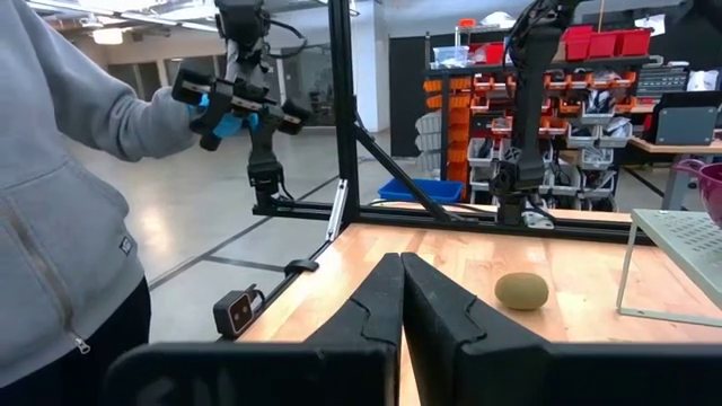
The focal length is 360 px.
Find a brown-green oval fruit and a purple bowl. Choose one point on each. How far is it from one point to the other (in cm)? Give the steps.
Brown-green oval fruit: pixel (522, 289), depth ≈ 50.8 cm
Purple bowl: pixel (707, 173), depth ≈ 36.5 cm
Offset across the image ≈ 19.7 cm
Depth offset = 50.8 - 36.5 = 14.3 cm
Distance = √(offset across the image² + depth offset²) = √(19.7² + 14.3²) = 24.3 cm
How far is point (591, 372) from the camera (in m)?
0.034
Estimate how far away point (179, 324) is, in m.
1.934
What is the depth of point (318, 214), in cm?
91.4
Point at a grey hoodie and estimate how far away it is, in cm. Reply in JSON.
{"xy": [71, 99], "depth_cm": 51.2}
